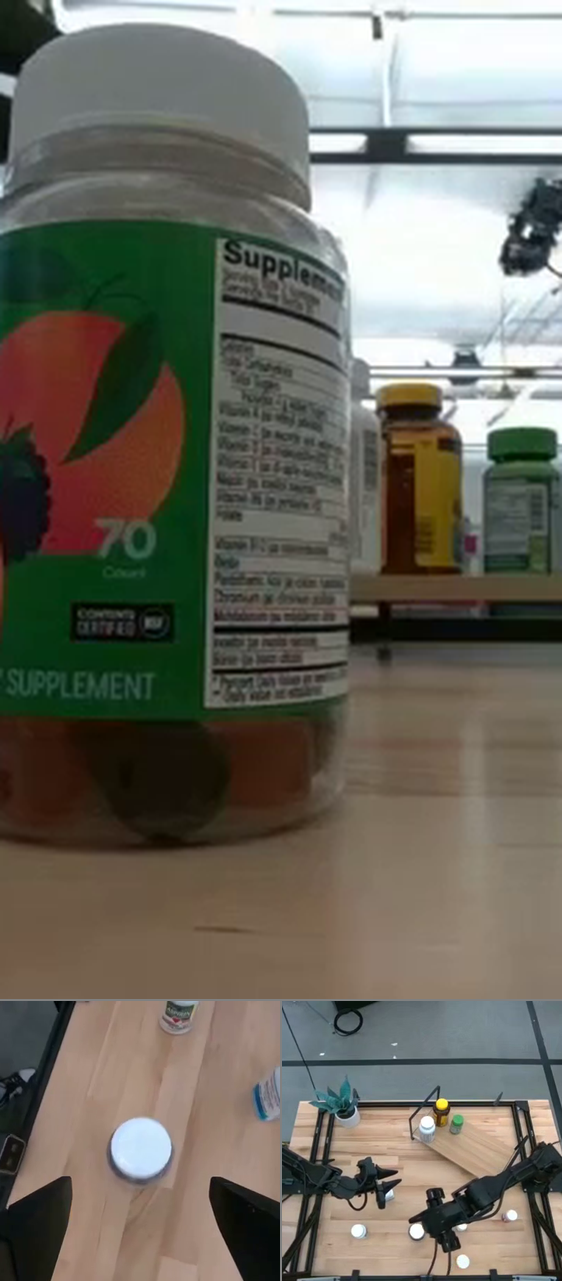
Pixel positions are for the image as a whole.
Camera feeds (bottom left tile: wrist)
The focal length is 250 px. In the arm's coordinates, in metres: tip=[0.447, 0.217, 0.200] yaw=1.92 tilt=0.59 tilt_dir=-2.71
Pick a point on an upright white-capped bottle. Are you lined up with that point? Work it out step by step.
Upright white-capped bottle: pixel (140, 1149)
Where the gripper would land: (138, 1196)
Offset right in the picture ~ 0.001 m
Offset up in the picture ~ 0.035 m
Picture right, in the arm's axes = (cos(yaw), sin(yaw)) = (cos(1.92), sin(1.92)) = (-0.342, 0.940)
Picture up, in the arm's axes = (-sin(yaw), cos(yaw)) = (-0.940, -0.342)
Move = offset right * picture right + offset up * picture up = 0.001 * (-0.342, 0.940) + 0.035 * (-0.940, -0.342) = (-0.033, -0.011) m
Target = tip + move = (0.447, 0.217) + (-0.033, -0.011) = (0.414, 0.206) m
Length of the move = sqrt((-0.033)**2 + (-0.011)**2) = 0.035 m
Lined up (within 0.02 m)? 0.035 >= 0.02, so no
